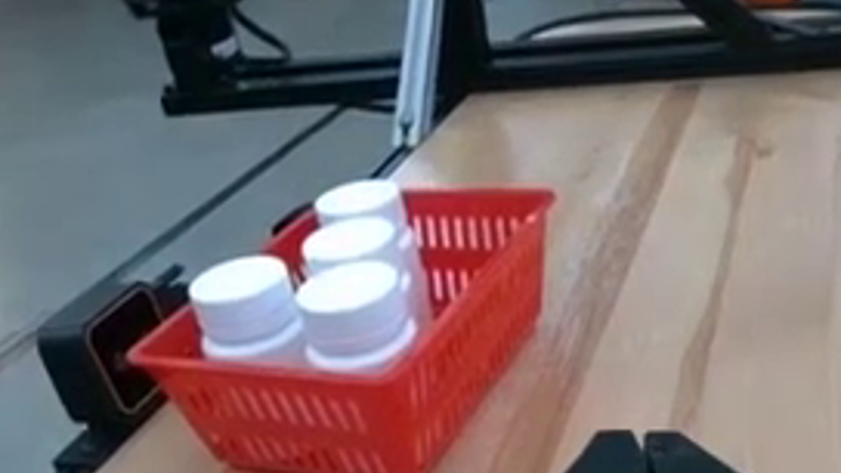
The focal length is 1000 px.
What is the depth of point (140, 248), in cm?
279.0
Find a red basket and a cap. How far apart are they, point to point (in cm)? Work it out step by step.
Red basket: pixel (295, 421), depth ≈ 34.9 cm
Cap: pixel (239, 292), depth ≈ 34.8 cm
Difference across the image ≈ 4.9 cm
Depth difference = 34.9 - 34.8 = 0.1 cm
Straight-line distance = sqrt(difference across the image^2 + depth difference^2) = sqrt(4.9^2 + 0.1^2) = 4.9 cm
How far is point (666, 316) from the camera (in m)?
0.435
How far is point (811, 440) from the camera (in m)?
0.347
